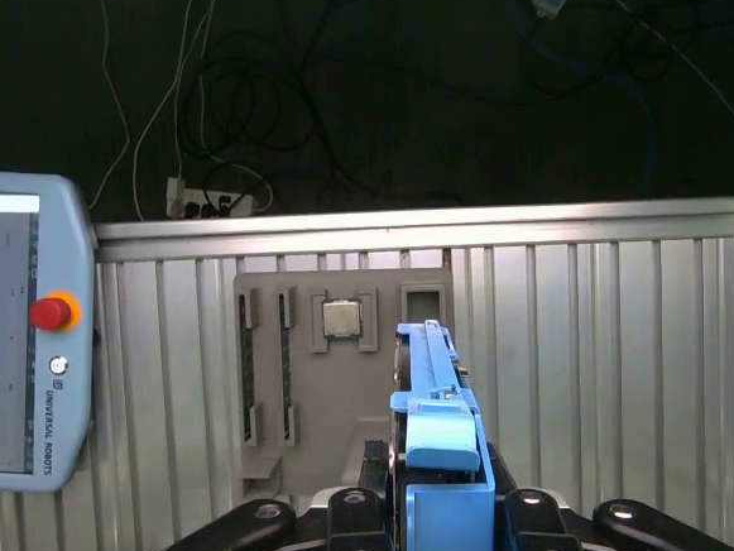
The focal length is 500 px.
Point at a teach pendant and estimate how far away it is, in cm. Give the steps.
Position in the image: (38, 340)
Endpoints: (47, 175), (47, 492)
Apparent size = 492 − 175 = 317 px
True size ≈ 29.5 cm
Distance = focal length × true size ÷ apparent size = 500 × 29.5 ÷ 317 = 46.5 cm
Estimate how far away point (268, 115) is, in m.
1.33
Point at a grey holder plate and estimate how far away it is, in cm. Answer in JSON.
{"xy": [297, 391], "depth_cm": 48.1}
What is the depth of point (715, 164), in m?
1.31
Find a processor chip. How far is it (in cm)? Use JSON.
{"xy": [341, 320], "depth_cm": 46.4}
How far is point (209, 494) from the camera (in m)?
0.49
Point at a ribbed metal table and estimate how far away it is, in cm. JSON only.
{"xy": [633, 340], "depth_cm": 47.9}
